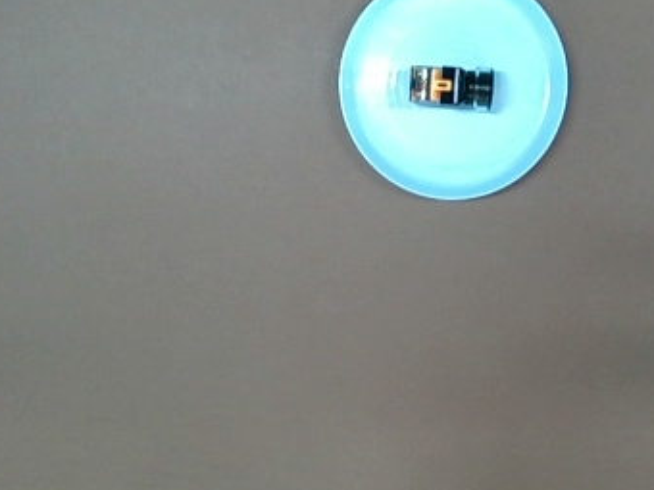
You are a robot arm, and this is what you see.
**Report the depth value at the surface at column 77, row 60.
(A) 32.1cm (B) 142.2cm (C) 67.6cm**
(C) 67.6cm

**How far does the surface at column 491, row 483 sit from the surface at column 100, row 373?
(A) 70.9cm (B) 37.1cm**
(B) 37.1cm

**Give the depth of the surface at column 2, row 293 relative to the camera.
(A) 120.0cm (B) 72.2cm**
(B) 72.2cm

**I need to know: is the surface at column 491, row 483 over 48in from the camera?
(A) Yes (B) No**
(B) No

